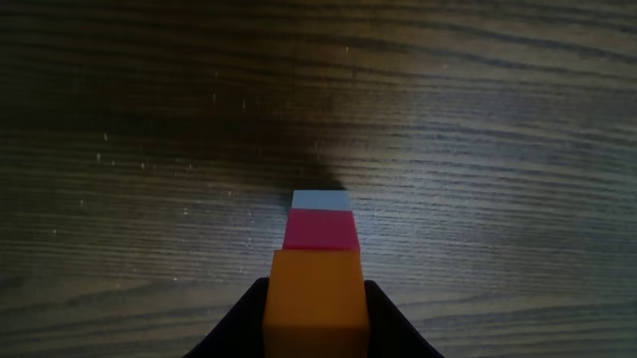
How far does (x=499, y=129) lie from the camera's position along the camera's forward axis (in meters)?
0.144

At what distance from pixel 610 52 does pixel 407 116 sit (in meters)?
0.086

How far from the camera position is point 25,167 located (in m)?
0.151

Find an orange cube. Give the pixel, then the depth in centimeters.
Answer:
[314,292], 8.4 centimeters

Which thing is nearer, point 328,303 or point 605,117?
point 328,303

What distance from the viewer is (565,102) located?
140mm

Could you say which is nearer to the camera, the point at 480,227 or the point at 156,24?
the point at 156,24

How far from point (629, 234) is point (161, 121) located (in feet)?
0.773

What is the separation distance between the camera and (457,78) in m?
0.137

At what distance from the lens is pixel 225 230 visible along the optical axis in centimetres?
16.2

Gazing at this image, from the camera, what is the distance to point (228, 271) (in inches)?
6.74

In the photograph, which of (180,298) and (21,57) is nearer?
(21,57)

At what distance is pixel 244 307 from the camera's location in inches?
3.27

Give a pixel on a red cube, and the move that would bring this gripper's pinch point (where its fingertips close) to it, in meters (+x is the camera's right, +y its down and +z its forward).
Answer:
(318, 231), offset (0.002, -0.017, 0.021)

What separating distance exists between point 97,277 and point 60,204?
0.044m

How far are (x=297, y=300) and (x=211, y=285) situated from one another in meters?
0.109

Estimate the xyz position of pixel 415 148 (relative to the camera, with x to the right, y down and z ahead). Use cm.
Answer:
(4.8, -1.4, 14.7)

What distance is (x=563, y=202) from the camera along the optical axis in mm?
157

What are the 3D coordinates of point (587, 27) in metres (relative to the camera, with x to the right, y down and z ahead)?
(0.112, -0.062, 0.130)
